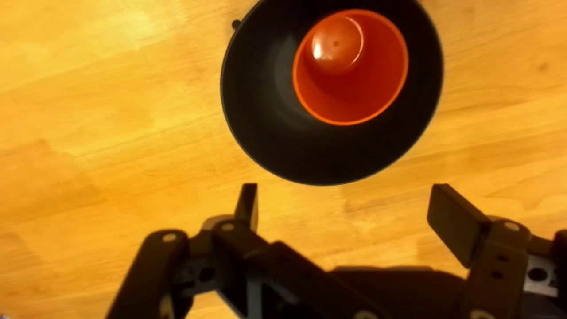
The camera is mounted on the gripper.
Estimate the distance between the camera and the bowl at (318, 155). Answer in a sentence. Looking through the camera, the bowl at (318, 155) is about 32.9 centimeters away.
Report the depth value at the cup at (355, 89). Answer in a sentence. Seen from the camera, the cup at (355, 89) lies at a depth of 28.9 centimeters.
How far back from the lens is the spot at pixel (25, 169)? Tell me briefly. The depth of the spot at pixel (25, 169) is 38.4 centimeters.
Order the spot at pixel (537, 286) and the spot at pixel (129, 256) by distance to the camera: which is closest? Answer in a sentence. Between the spot at pixel (537, 286) and the spot at pixel (129, 256), the one closer to the camera is the spot at pixel (537, 286).
If I'm looking through this camera, how far away is the spot at pixel (101, 259)? Answer in a sentence. The spot at pixel (101, 259) lies at roughly 46.7 centimeters from the camera.
